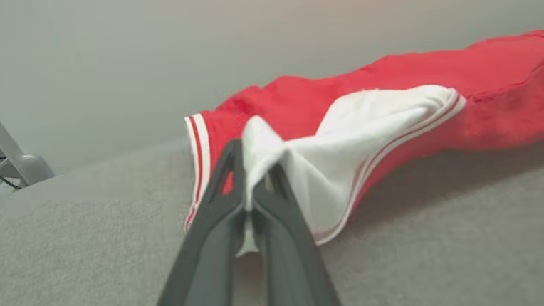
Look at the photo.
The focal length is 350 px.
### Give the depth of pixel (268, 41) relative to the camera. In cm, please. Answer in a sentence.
The depth is 53.3 cm.

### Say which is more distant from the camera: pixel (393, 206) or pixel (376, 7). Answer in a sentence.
Pixel (376, 7) is the more distant one.

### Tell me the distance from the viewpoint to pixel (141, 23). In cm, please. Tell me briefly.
46.0 cm.

